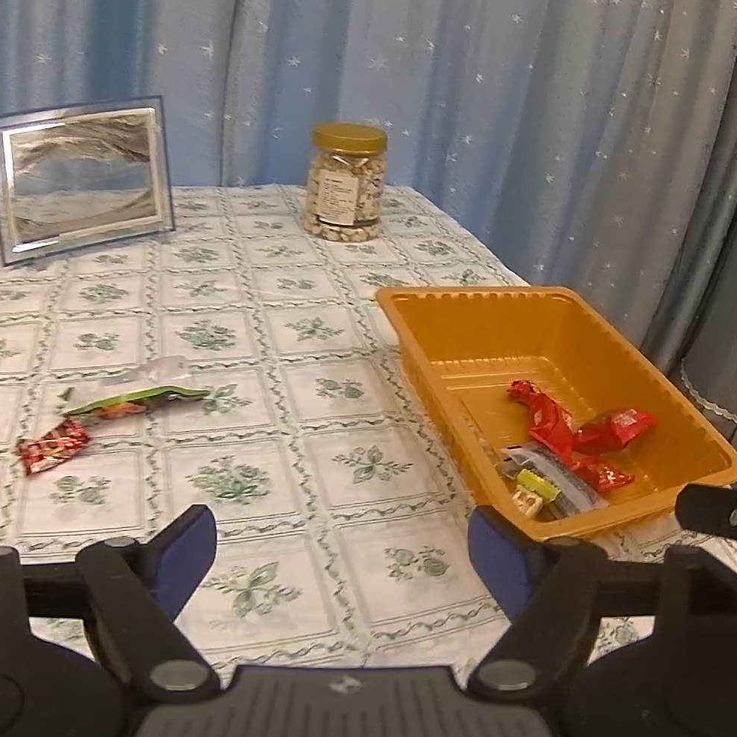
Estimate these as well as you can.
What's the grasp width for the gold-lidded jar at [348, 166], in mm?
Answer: 96 mm
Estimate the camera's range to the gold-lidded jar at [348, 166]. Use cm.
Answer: 65.8 cm
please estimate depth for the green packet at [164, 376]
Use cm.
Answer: 42.7 cm
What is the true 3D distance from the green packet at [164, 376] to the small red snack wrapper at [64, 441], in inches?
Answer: 3.9 in
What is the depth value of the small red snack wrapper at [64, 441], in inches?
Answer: 13.9 in
